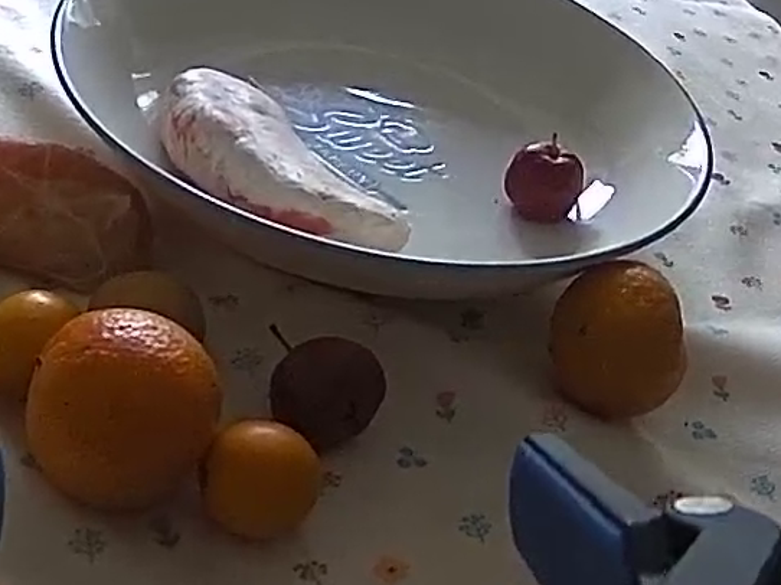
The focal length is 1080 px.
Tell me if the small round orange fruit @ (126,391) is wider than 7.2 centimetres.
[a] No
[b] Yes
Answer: [a]
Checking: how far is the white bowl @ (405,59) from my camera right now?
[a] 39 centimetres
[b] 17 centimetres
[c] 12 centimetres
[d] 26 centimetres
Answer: [a]
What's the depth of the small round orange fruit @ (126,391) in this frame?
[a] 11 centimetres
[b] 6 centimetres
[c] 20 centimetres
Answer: [c]
